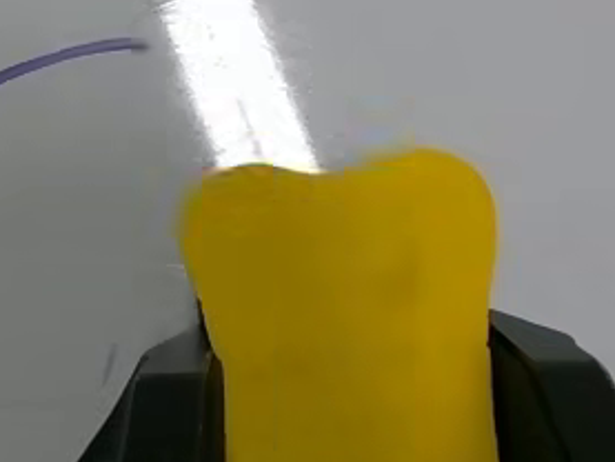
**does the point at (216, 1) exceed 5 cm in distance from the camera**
Yes

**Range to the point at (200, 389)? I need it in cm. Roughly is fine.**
About 8 cm

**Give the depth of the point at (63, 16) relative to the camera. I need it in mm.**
About 123 mm

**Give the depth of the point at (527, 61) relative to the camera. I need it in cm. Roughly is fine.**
About 13 cm

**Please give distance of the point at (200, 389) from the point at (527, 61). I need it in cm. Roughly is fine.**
About 7 cm

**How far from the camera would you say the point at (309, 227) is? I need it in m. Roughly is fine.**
About 0.09 m

